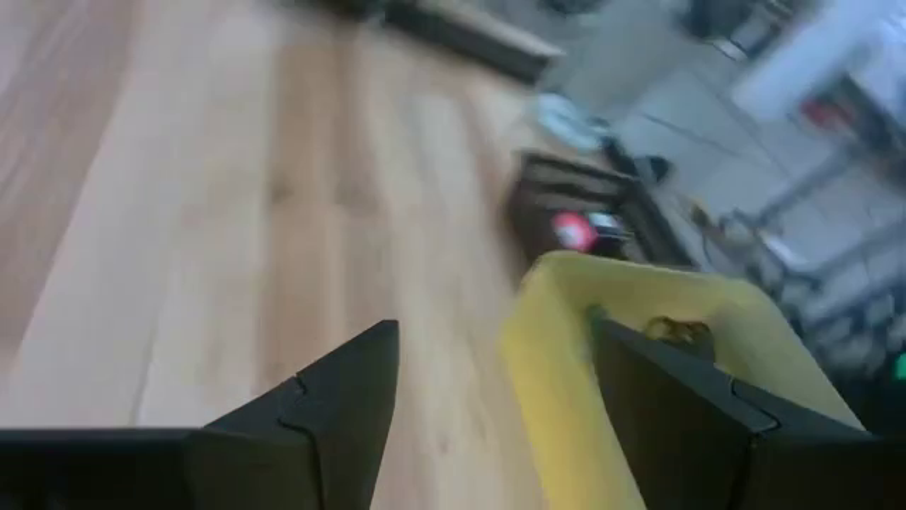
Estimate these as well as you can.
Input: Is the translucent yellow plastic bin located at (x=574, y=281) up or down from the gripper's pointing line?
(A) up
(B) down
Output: B
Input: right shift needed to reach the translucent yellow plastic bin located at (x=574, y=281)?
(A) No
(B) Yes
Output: B
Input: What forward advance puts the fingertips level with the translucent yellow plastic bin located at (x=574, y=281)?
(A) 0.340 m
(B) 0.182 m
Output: B
